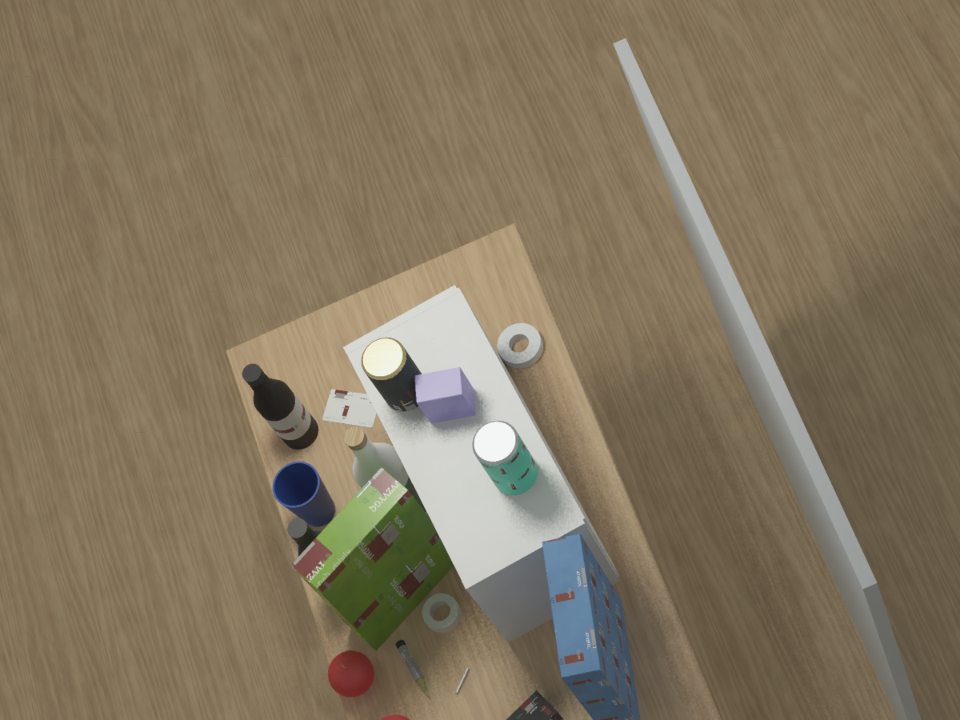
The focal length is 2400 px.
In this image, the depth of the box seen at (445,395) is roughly 3.39 m.
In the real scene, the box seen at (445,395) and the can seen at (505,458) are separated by 0.16 m, point to point.
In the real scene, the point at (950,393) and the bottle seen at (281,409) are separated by 1.39 m, point to point.
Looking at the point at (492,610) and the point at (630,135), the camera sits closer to the point at (492,610).
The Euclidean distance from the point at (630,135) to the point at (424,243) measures 0.46 m.
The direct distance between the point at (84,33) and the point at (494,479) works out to 2.30 m.
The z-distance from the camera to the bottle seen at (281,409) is 3.65 m.
